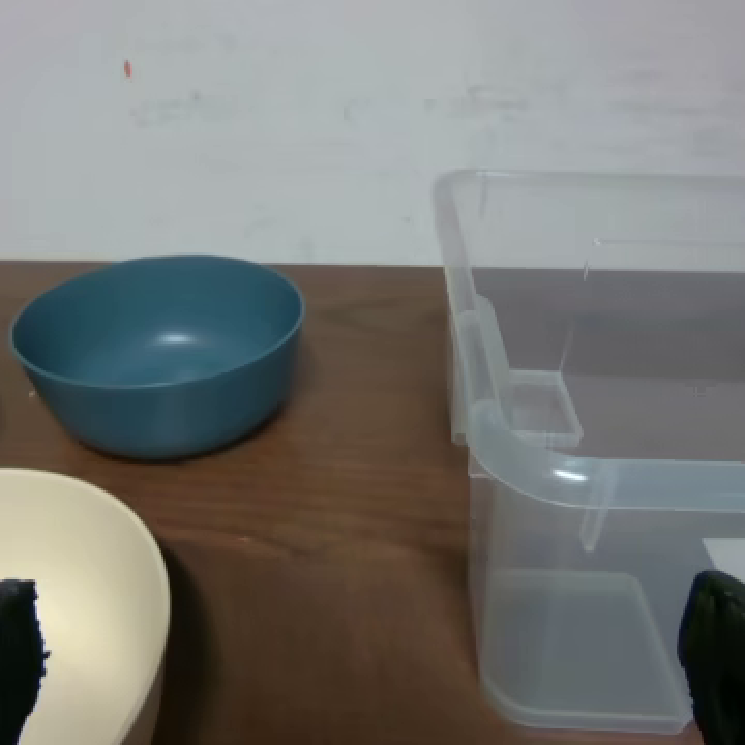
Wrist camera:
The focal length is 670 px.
If the container @ x=654, y=292 were pushed a little toward the right edge of the frame, would it get farther from the centre?
yes
Of the left or right border of the picture, which does the container @ x=654, y=292 sit nearer to?
right
